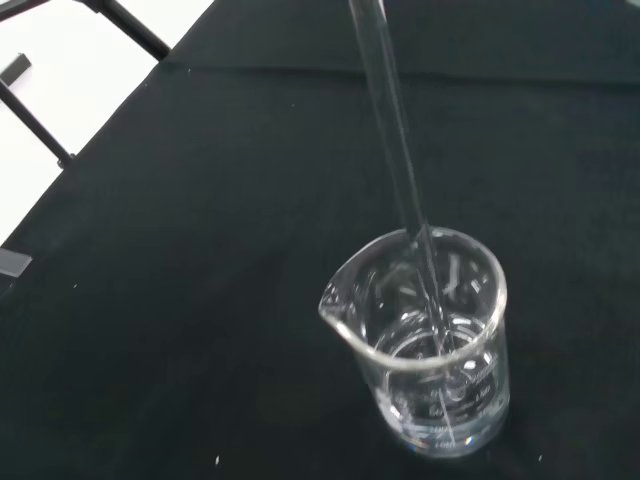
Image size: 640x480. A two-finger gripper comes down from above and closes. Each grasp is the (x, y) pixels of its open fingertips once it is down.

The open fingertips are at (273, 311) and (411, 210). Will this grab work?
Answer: No

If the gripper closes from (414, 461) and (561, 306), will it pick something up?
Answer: No

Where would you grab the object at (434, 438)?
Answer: [[316, 354], [525, 307]]

